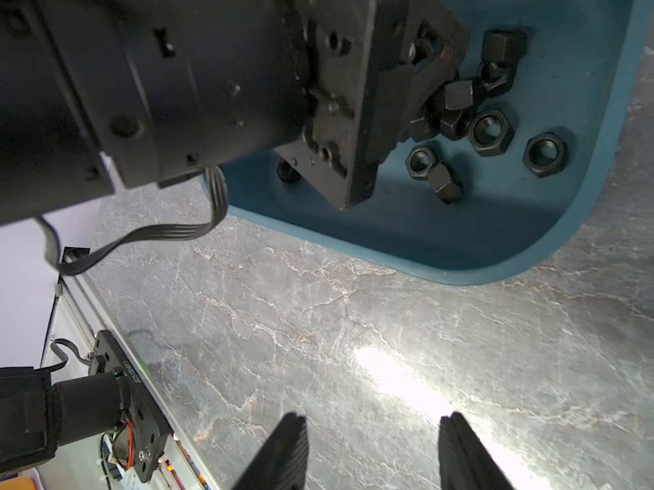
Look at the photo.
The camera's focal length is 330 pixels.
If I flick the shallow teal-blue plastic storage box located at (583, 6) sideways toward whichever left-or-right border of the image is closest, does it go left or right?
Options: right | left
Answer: right
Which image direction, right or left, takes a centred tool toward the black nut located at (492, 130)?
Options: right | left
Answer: right
